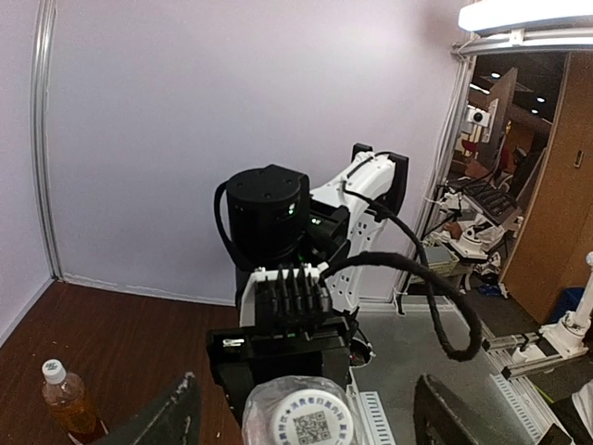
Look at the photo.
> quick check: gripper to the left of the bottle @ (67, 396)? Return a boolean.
false
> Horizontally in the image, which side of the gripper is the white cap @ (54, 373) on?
left
